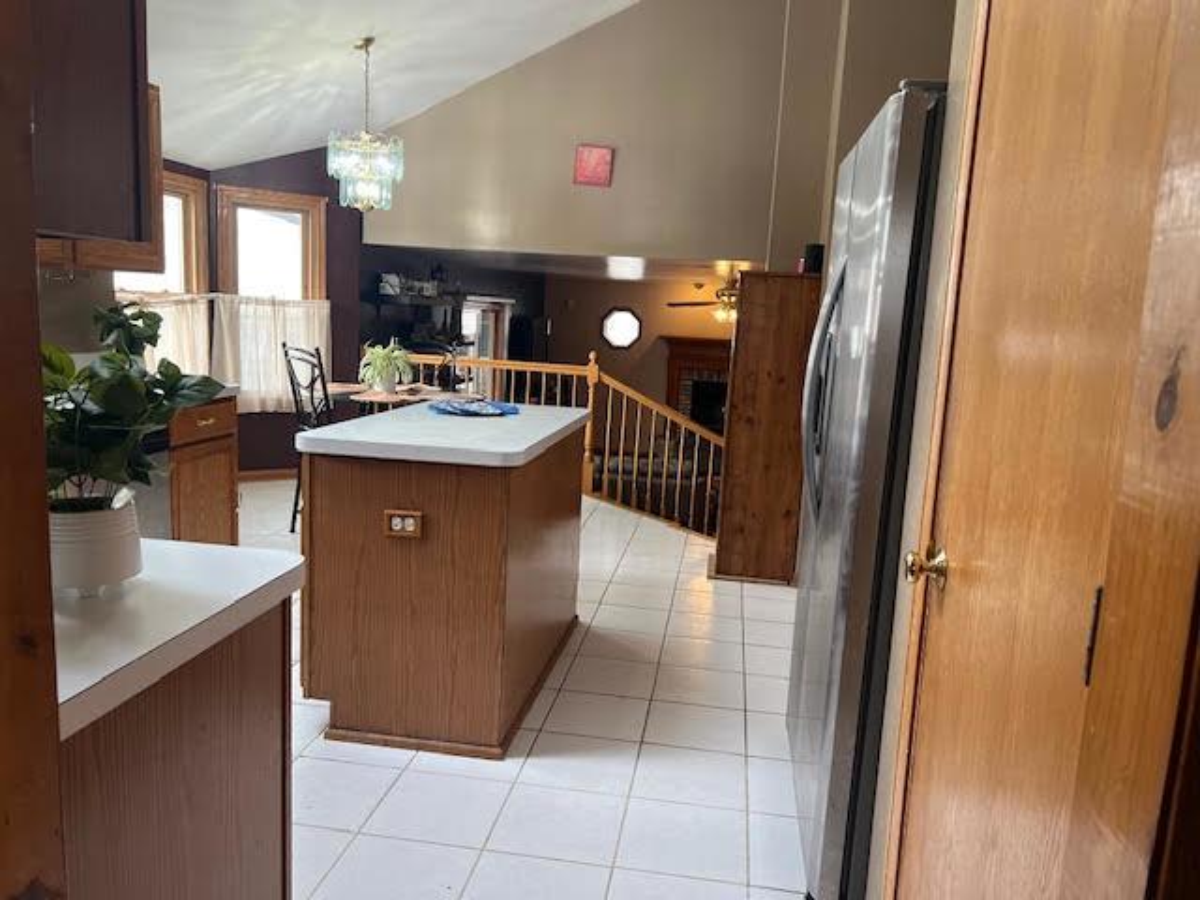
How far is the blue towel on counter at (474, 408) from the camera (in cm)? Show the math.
Opposite edges: (429, 408), (519, 408)
Real size ≈ 33.5 cm
Apparent size = 519 − 429 = 90 px
Focal length ≈ 850 px
Distance = focal length × real size ÷ apparent size = 850 × 33.5 ÷ 90 = 316.4 cm
